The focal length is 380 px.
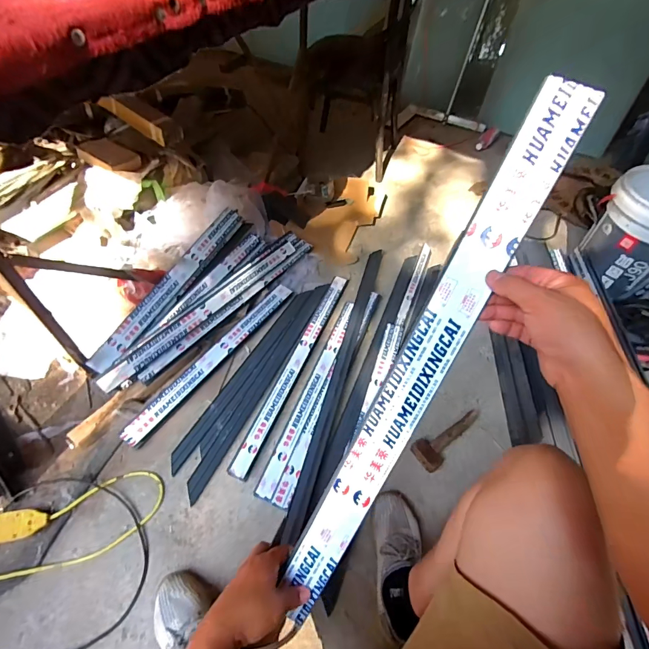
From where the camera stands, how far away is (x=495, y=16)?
6.575 feet

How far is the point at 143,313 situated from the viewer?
3.636ft

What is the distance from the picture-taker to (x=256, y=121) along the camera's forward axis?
170.3 cm

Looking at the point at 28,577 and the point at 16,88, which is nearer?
the point at 16,88

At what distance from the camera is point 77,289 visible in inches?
49.23

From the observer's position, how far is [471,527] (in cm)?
50.5

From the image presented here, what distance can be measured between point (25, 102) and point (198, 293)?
0.733 m

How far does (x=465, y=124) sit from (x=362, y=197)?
38.51 inches

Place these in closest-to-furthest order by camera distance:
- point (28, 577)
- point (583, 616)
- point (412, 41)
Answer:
point (583, 616), point (28, 577), point (412, 41)

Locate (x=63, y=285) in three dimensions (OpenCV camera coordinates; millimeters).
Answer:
(-841, -126, 1221)

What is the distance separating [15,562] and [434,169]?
2.029 m

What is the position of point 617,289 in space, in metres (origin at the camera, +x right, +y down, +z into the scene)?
(0.984, -0.119, 1.273)

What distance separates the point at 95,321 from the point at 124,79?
3.063 ft

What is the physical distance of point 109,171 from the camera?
4.107ft

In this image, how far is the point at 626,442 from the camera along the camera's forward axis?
311 millimetres

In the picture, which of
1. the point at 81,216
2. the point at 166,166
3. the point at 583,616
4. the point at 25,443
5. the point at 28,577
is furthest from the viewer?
the point at 166,166

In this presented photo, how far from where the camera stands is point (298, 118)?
63.30 inches

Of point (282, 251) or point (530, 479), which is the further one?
point (282, 251)

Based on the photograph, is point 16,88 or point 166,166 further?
point 166,166

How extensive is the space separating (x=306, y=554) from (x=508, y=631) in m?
0.250

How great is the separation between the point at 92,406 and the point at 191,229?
26.05 inches

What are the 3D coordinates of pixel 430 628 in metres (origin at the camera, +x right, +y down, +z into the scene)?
(0.133, 0.383, 0.478)

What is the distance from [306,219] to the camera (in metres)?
1.491
